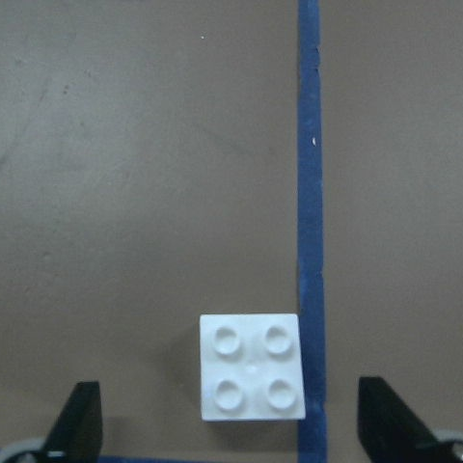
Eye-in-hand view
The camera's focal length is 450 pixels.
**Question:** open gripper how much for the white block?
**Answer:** 1.2in

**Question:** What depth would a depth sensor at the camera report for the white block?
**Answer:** 5.5in

